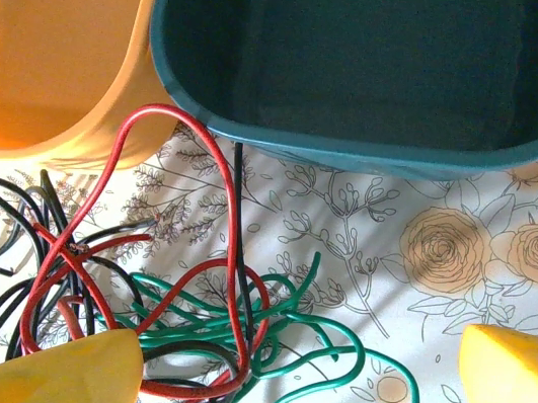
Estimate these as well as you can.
### side-to-side offset of the orange bin located at 62,63 from fingertips
left by 0.137 metres

### Distance, please: fingertips to the teal bin located at 427,66.
roughly 0.155 metres

### Up or down, going by the wrist camera, to point the end effector at the orange bin located at 62,63?
up

